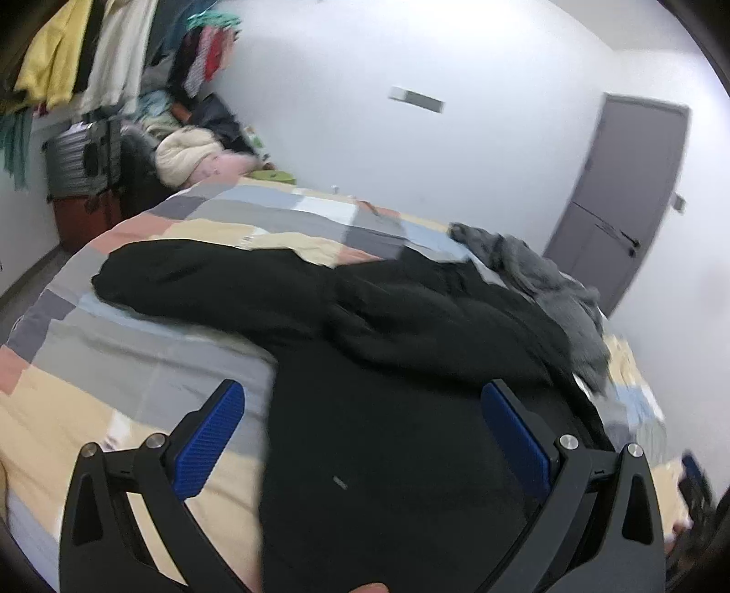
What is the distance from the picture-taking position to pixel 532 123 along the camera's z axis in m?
1.41

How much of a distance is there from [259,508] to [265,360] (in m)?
0.20

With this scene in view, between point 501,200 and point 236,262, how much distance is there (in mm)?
1981

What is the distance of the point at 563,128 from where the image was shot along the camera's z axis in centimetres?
136.9

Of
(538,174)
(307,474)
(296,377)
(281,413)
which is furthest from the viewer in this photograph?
(538,174)

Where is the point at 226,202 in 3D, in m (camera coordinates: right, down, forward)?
(-0.403, -0.293, 0.735)

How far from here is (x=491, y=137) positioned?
153.3 centimetres

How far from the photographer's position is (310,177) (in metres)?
1.79

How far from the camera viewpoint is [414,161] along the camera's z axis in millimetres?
1697

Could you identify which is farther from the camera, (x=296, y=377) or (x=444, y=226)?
(x=444, y=226)

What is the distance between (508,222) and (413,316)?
1939mm

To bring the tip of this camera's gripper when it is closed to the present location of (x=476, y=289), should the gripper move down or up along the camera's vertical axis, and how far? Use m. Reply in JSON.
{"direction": "up", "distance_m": 0.058}

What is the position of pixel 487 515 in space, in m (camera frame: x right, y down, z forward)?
(0.129, 0.220, 0.202)

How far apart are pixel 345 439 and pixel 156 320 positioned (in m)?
0.33

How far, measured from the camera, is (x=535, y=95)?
1.27 meters

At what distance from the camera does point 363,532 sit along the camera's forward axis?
18.7 centimetres

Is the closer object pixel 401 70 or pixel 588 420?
pixel 588 420

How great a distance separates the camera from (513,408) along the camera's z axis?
0.269 ft

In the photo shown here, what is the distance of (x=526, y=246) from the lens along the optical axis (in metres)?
0.80

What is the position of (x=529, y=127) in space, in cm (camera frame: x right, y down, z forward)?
(118.4, -121.3, 143.1)

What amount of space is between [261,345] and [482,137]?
191.4cm

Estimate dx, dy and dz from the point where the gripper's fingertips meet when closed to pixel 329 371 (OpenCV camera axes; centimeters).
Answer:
(-3.9, 5.2, 20.4)

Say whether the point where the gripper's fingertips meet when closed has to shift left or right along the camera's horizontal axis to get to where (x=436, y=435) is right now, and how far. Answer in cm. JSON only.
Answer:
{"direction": "right", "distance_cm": 8.4}

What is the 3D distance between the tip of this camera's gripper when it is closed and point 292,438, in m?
0.18

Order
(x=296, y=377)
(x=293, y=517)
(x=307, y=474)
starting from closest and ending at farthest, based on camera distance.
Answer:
(x=293, y=517) < (x=307, y=474) < (x=296, y=377)

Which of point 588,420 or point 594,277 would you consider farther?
point 594,277

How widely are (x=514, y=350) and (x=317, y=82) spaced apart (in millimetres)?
1873
